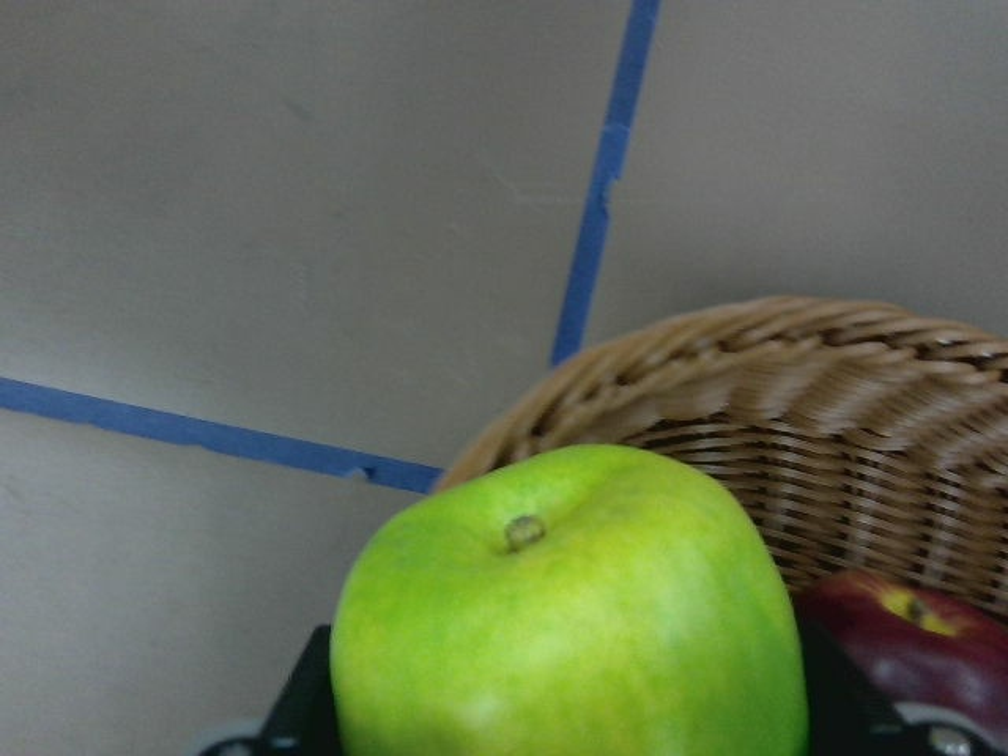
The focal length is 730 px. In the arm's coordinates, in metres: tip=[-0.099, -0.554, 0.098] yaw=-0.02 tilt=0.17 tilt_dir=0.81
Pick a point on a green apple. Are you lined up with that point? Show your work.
Green apple: pixel (583, 602)
Where the gripper would land: (509, 545)
Error right in the image ≈ -0.005 m (measured parallel to the ground, though from here the point appears right of the landing spot)
Error up in the image ≈ 0.023 m (measured parallel to the ground, though from here the point appears below the landing spot)
Image right, in the arm's axes = (cos(yaw), sin(yaw)) = (cos(-0.02), sin(-0.02)) = (1.000, -0.020)
Image up, in the arm's axes = (-sin(yaw), cos(yaw)) = (0.020, 1.000)
Move = error right × image right + error up × image up = -0.005 × (1.000, -0.020) + 0.023 × (0.020, 1.000) = (-0.005, 0.023) m
Target = tip + move = (-0.099, -0.554) + (-0.005, 0.023) = (-0.104, -0.531) m
Distance to move = √((-0.005)² + 0.023²) = 0.024 m
Lined up (within 0.02 m)? 0.024 ≥ 0.02, so no
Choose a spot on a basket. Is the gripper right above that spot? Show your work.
Basket: pixel (848, 418)
Where the gripper would land: (509, 545)
Error right in the image ≈ 0.107 m
Error up in the image ≈ 0.043 m
Image right, in the arm's axes = (cos(yaw), sin(yaw)) = (cos(-0.02), sin(-0.02)) = (1.000, -0.020)
Image up, in the arm's axes = (-sin(yaw), cos(yaw)) = (0.020, 1.000)
Move = error right × image right + error up × image up = 0.107 × (1.000, -0.020) + 0.043 × (0.020, 1.000) = (0.108, 0.041) m
Target = tip + move = (-0.099, -0.554) + (0.108, 0.041) = (0.009, -0.513) m
Distance to move = √(0.108² + 0.041²) = 0.116 m
Lined up (within 0.02 m)? 0.116 ≥ 0.02, so no
